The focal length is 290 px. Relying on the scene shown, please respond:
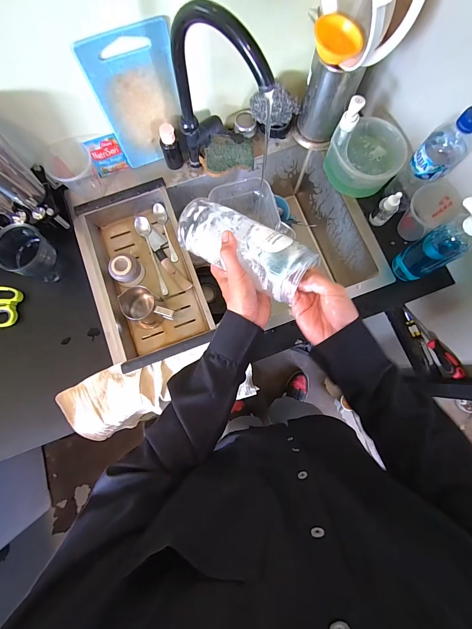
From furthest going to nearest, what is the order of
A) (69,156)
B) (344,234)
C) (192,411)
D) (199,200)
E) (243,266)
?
(344,234) → (69,156) → (199,200) → (243,266) → (192,411)

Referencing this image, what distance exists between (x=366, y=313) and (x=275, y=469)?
0.372 metres

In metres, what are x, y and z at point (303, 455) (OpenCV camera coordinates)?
(0.100, 0.210, 0.433)

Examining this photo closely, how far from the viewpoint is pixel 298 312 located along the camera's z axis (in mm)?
399

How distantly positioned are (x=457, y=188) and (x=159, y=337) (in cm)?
63.8

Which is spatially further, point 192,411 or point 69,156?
point 69,156

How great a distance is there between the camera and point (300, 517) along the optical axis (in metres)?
0.278

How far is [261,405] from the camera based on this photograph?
4.709 feet

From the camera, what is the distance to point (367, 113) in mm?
656

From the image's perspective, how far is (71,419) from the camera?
53.5 centimetres

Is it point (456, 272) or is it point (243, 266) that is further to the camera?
point (456, 272)

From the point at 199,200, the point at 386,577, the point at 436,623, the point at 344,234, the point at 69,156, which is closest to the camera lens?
the point at 436,623

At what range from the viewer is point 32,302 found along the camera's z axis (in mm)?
631

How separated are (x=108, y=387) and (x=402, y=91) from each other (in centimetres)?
80.0

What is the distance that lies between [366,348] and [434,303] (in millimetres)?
453

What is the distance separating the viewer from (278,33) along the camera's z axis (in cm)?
54.5

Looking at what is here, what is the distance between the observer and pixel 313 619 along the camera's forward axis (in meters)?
0.172

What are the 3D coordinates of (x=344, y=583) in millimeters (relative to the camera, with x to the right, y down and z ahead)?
(73, 182, 196)

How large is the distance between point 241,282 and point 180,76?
352 millimetres

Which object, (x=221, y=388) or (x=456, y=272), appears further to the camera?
(x=456, y=272)

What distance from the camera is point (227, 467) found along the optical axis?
370 millimetres

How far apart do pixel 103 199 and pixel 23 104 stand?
19.9 cm

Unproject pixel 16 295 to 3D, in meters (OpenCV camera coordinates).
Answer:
(-0.445, -0.039, 0.589)
